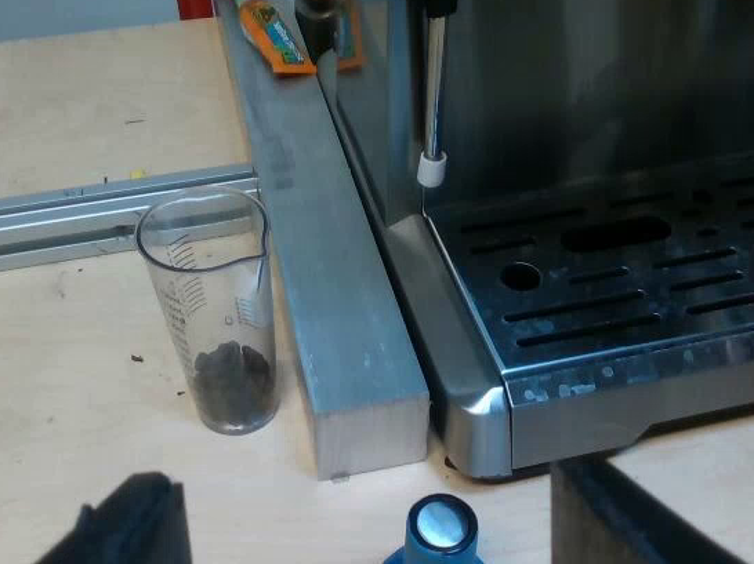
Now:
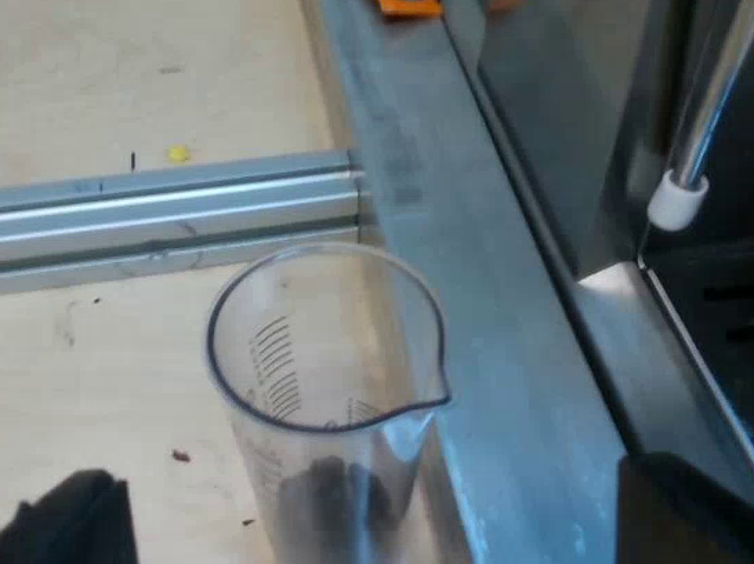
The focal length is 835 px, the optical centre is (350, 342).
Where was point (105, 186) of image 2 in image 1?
[85, 192]
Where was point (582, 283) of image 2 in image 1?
[389, 229]
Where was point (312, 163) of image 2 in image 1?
[227, 172]
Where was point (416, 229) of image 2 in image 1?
[287, 203]
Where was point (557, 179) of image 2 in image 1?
[374, 167]
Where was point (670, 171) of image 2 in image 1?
[423, 151]
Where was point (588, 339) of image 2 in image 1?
[390, 260]
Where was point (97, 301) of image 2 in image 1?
[80, 270]
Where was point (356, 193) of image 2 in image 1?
[256, 190]
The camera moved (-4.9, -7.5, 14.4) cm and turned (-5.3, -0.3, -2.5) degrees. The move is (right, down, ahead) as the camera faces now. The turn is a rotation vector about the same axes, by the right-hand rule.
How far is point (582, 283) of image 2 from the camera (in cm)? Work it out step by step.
Same point in image 1: (389, 229)
Lens distortion: small
Without the rotation = (389, 229) rotated by (5.3, 0.3, 2.5) degrees = (401, 151)
Disparity in x = 401 - 582 = -181 px
Pixels from centre = 401 - 350 = 51 px
Depth = (focal length × move right - pixels from centre × move ahead) / disparity = (835 × (-4.9) - 51 × 14.4) / (-181) = (-4091.5 - 734.4) / (-181) = -4825.9 / (-181) = 26.7 cm
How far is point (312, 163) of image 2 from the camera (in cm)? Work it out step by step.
Same point in image 1: (227, 172)
Lens distortion: small
Without the rotation = (227, 172) rotated by (5.3, 0.3, 2.5) degrees = (238, 85)
Disparity in y = 85 - 163 = -78 px
Pixels from centre = 85 - 342 = -257 px
Depth = (focal length × move down - pixels from centre × move ahead) / disparity = (835 × (-7.5) - (-257) × 14.4) / (-78) = (-6262.5 - (-3700.8)) / (-78) = -2561.7 / (-78) = 32.8 cm
